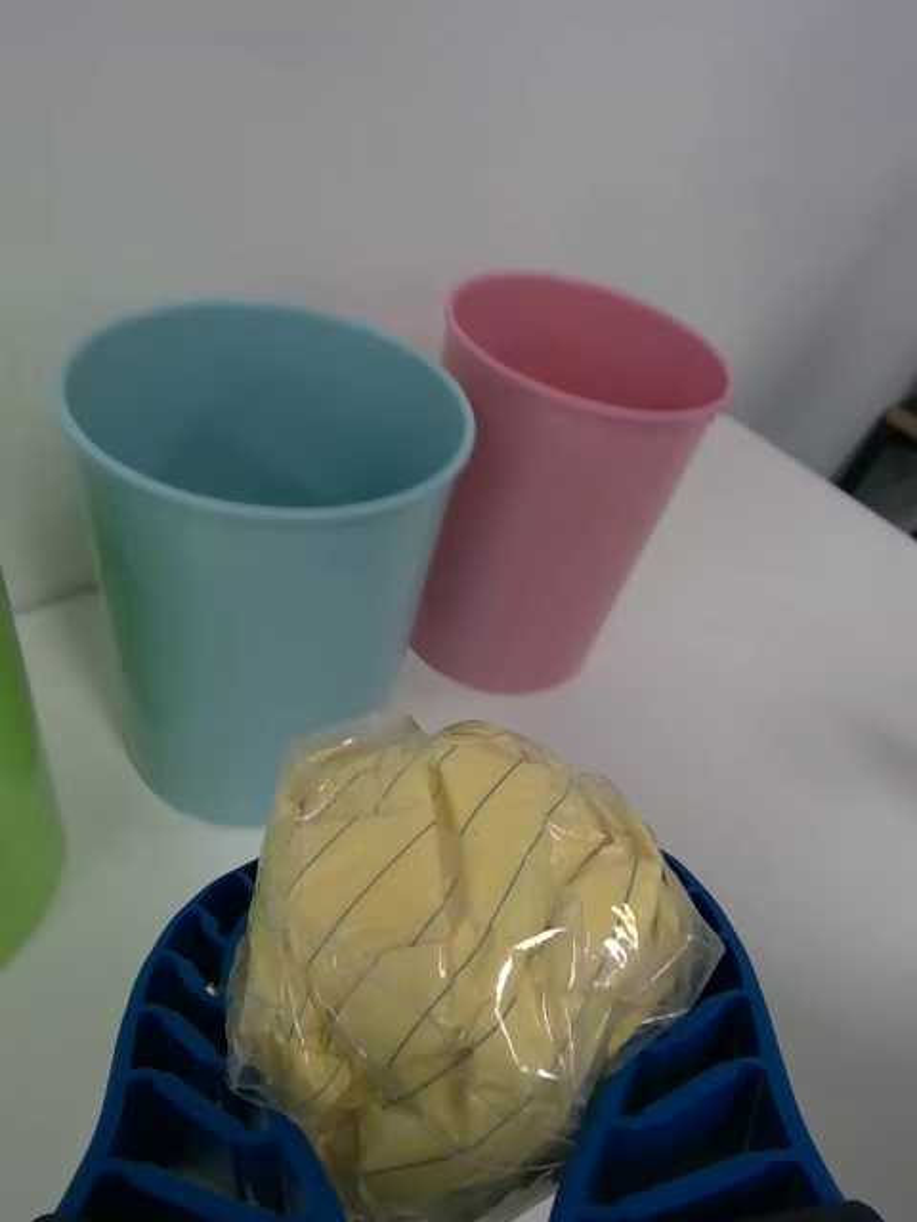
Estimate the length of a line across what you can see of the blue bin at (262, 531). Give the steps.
Actual size ~ 13.9 cm
Edges: (102, 587), (440, 519)
Size in pixels = sqrt((440 - 102)**2 + (587 - 519)**2) = 345 px
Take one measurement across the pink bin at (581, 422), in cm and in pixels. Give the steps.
Actual size ~ 25.6 cm
Edges: (553, 685), (595, 286)
Size in pixels = sqrt((595 - 553)**2 + (685 - 286)**2) = 401 px
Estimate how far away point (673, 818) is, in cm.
46.7
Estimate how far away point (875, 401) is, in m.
1.279
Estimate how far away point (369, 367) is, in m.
0.362
